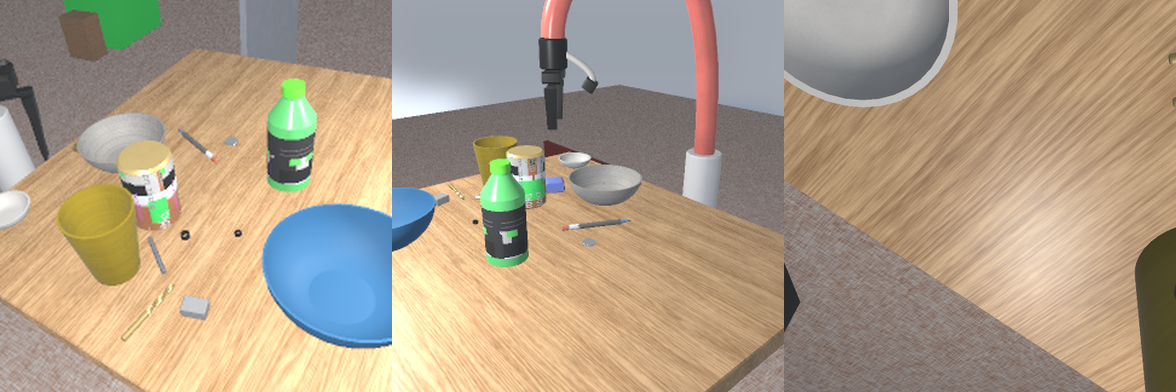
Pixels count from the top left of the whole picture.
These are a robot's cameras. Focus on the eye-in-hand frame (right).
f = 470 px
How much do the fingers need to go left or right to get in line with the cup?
Right 2.7 inches

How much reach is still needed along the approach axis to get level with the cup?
2.0 inches

